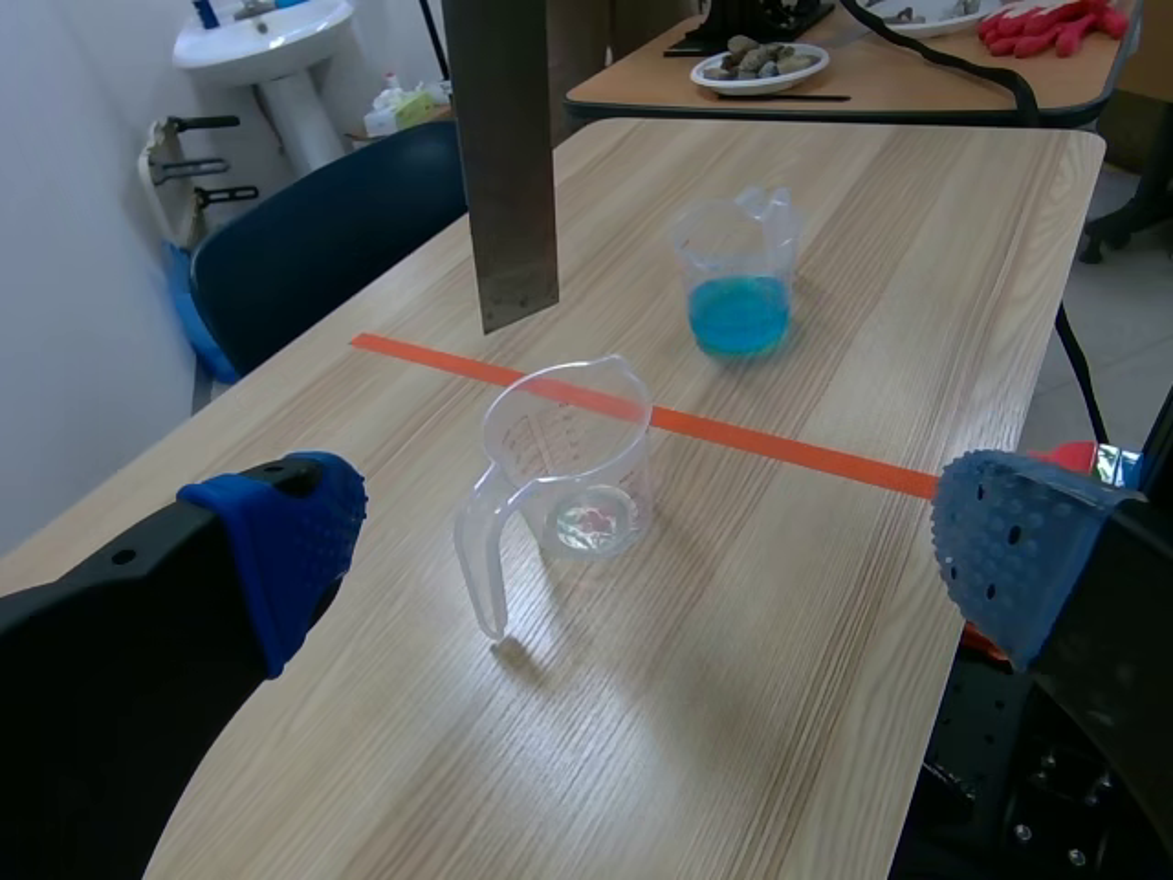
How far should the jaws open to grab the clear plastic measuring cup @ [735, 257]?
Roughly 7.6 centimeters.

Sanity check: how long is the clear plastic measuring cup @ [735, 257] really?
I'd say 12.1 centimeters.

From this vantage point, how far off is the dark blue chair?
The depth is 73.1 centimeters.

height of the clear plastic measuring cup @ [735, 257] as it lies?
It's 8.0 centimeters tall.

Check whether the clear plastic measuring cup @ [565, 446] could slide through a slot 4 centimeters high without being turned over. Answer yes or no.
no

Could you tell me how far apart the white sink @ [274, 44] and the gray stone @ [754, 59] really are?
Just about 189.9 centimeters.

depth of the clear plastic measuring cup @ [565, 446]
I'd estimate 44.6 centimeters.

